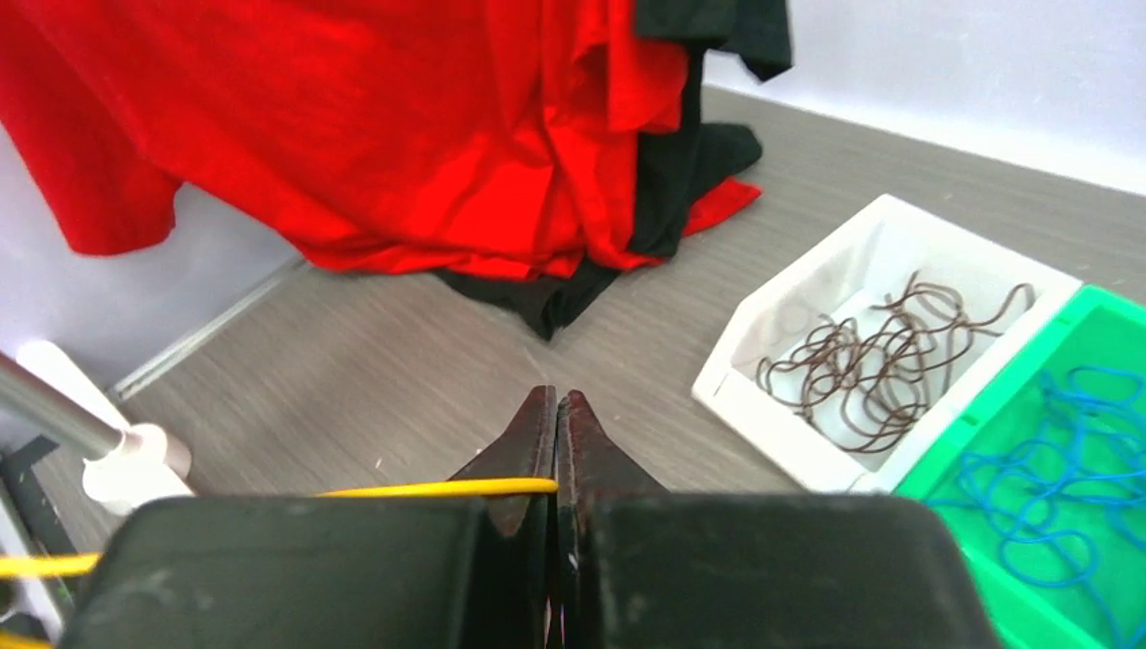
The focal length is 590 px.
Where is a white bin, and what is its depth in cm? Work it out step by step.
Position in the image: (893, 242)
Edges: (764, 453), (968, 233)
Size in pixels = sqrt((968 - 764)^2 + (453 - 233)^2) = 300 px
Actual size ≈ 18.5 cm
Depth = focal length * actual size / size in pixels = 590 * 18.5 / 300 = 36.4 cm
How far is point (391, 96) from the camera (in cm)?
39.2
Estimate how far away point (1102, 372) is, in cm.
32.3
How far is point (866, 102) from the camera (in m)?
0.575
